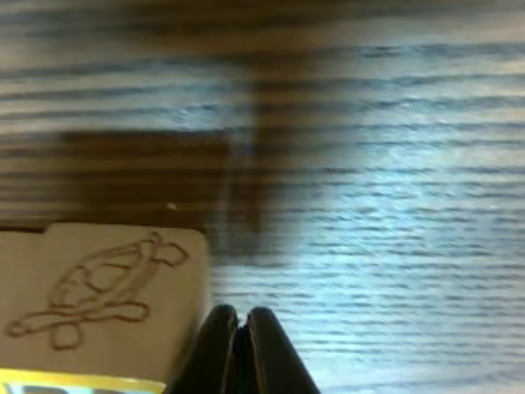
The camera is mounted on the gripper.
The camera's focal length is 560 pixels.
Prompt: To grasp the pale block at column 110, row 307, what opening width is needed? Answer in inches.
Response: about 1.2 inches

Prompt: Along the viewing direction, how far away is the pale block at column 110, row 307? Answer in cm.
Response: about 8.7 centimetres

